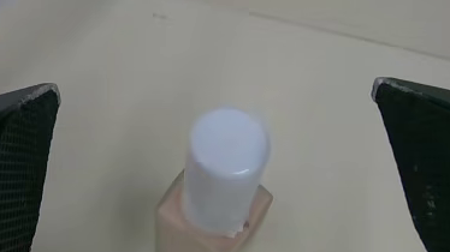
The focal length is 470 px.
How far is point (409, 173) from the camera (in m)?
0.090
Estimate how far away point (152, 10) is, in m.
0.311
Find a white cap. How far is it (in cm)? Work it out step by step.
Pixel: (229, 149)
Edge pixels: (185, 165), (260, 177)
Size in the image = sqrt((260 - 185)**2 + (177 - 165)**2) = 76 px
Physical size ~ 2.2 cm
Depth = focal length * physical size / size in the image = 470 * 2.2 / 76 = 13.6 cm
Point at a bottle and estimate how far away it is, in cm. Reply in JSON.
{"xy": [211, 213], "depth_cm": 14.9}
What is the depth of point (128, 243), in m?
0.216
